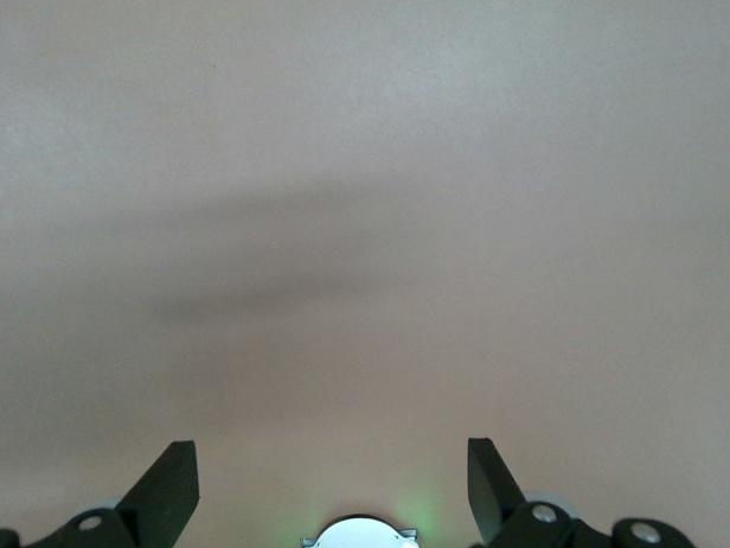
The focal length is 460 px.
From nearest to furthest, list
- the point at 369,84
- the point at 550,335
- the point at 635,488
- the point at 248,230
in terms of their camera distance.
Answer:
the point at 369,84 → the point at 248,230 → the point at 550,335 → the point at 635,488

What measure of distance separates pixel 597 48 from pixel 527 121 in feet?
0.35

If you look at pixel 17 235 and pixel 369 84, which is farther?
pixel 17 235

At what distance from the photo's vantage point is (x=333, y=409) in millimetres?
665

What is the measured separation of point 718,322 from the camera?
0.62 metres

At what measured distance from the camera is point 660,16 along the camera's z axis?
50.7cm

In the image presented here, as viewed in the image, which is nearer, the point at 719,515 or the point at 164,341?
the point at 164,341

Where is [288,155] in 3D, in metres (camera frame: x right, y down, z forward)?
(-0.092, -0.142, 0.554)

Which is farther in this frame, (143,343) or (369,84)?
(143,343)

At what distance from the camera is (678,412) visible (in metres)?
0.67

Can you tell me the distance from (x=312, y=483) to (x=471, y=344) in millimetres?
331

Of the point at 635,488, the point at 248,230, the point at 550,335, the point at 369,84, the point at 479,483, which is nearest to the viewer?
the point at 479,483

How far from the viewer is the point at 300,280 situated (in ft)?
1.98

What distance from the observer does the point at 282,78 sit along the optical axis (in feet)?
1.73

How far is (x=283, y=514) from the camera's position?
72.6 cm

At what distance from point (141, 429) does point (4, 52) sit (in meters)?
0.51

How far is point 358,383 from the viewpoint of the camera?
652 millimetres

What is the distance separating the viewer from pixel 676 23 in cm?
50.9

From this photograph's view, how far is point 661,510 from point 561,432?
0.773 ft

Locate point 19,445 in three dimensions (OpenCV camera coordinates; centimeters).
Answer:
(-52.1, 25.8, 68.1)

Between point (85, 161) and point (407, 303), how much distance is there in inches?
17.24

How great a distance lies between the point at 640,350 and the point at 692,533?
362 millimetres

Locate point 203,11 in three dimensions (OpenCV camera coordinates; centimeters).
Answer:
(-17.9, -29.1, 50.5)
